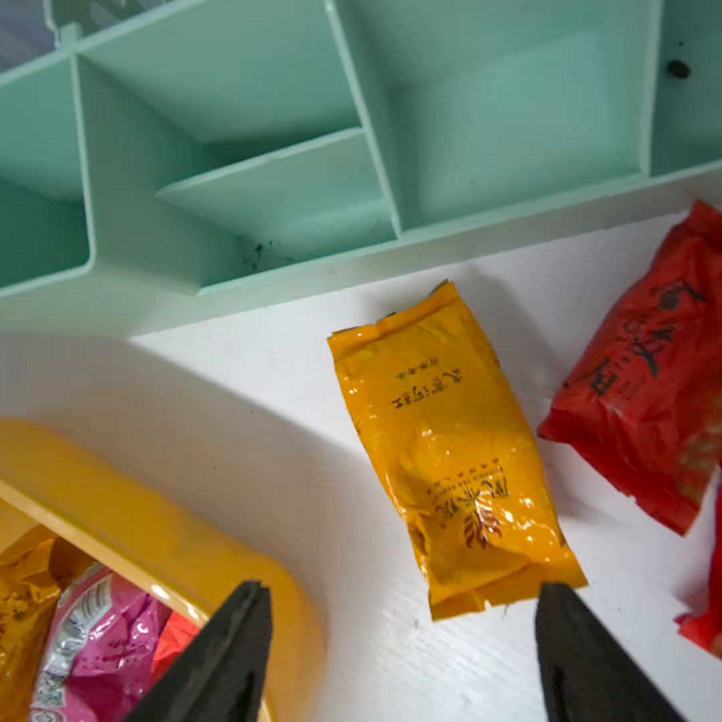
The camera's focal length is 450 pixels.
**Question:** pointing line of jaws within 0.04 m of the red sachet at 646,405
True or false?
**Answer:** False.

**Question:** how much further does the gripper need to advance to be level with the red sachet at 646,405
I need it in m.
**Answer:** It's 0.061 m.

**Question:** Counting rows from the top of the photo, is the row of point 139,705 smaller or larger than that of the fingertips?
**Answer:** The row number is larger for point 139,705.

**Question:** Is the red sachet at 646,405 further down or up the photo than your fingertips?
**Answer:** In the photo, the red sachet at 646,405 appears further up.

